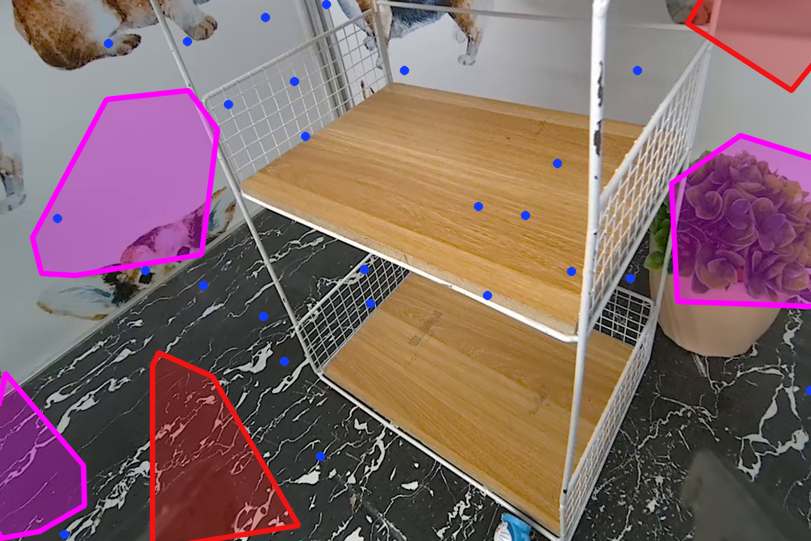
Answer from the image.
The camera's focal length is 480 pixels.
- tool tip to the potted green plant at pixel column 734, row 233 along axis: 27.9 cm
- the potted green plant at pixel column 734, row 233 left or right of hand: right
